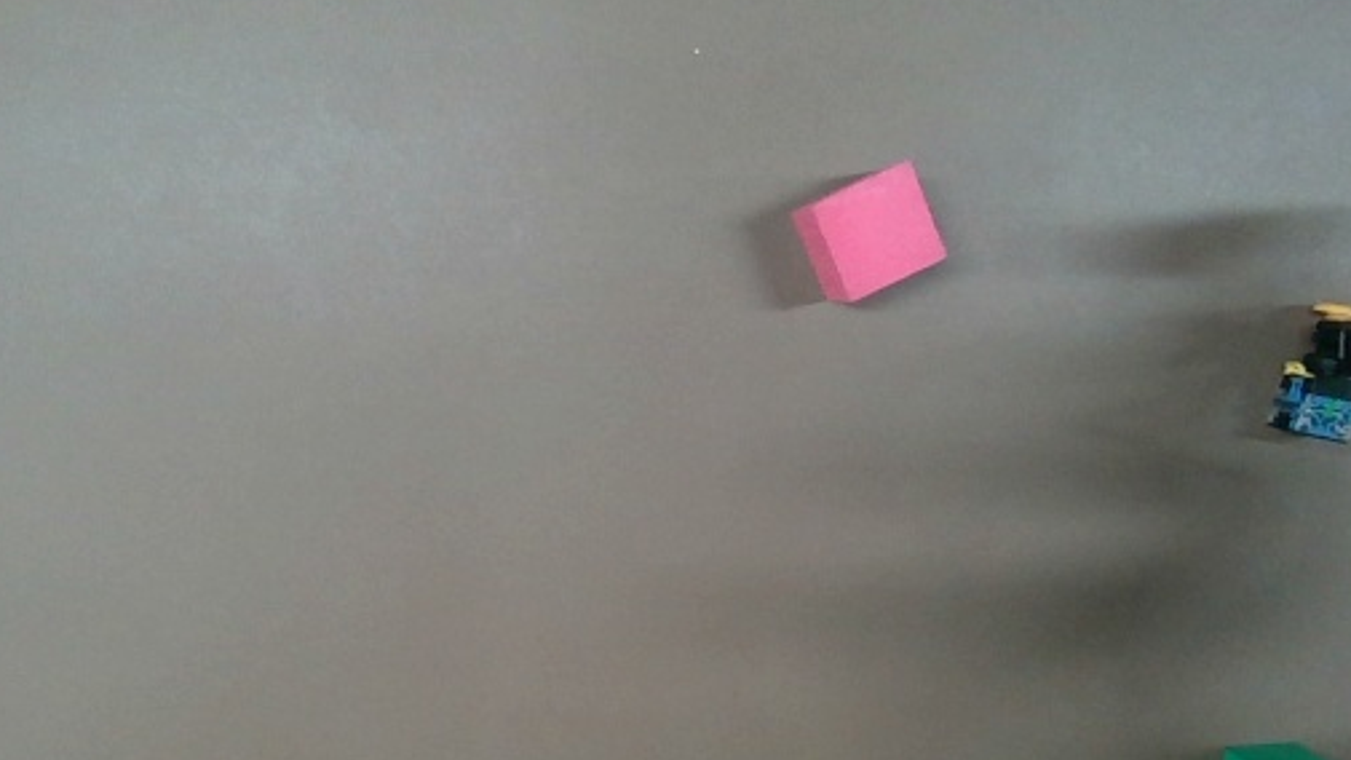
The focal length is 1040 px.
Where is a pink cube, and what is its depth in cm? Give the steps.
Position in the image: (868, 231)
Edge pixels: (810, 260), (928, 209)
Apparent size = √((928 - 810)² + (260 - 209)²) = 129 px
Real size ≈ 7.1 cm
Depth = focal length × real size / apparent size = 1040 × 7.1 / 129 = 57.2 cm
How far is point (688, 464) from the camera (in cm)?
66.7
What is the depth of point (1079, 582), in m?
0.68
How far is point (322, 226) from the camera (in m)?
0.65
